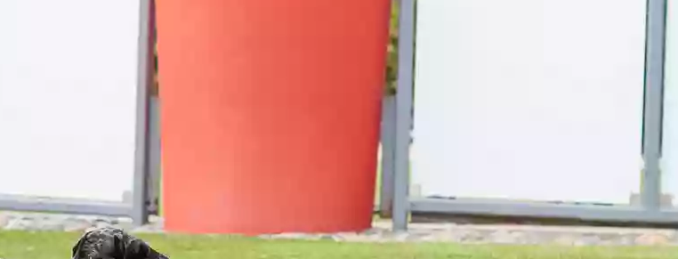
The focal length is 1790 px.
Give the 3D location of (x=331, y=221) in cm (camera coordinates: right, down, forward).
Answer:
(-4, 48, 948)

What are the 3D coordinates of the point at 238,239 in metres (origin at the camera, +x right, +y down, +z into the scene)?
(-0.51, 0.56, 9.11)

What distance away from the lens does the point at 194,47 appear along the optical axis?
9305mm

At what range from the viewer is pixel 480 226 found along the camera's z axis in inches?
398

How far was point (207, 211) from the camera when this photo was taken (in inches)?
371

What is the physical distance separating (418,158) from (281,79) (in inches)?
37.9

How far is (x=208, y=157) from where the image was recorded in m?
9.38

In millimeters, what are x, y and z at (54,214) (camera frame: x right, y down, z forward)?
(-1684, 507, 10522)

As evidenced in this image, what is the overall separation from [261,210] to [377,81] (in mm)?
931

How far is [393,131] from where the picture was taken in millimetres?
10036

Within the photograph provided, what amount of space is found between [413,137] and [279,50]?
97cm

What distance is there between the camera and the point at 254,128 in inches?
365

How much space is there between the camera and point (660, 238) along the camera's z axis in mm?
9568

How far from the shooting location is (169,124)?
9507mm

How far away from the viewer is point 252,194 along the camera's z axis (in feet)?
30.6

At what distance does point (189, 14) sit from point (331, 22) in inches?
29.3

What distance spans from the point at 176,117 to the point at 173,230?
2.03ft

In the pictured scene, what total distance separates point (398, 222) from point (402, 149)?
0.39 metres
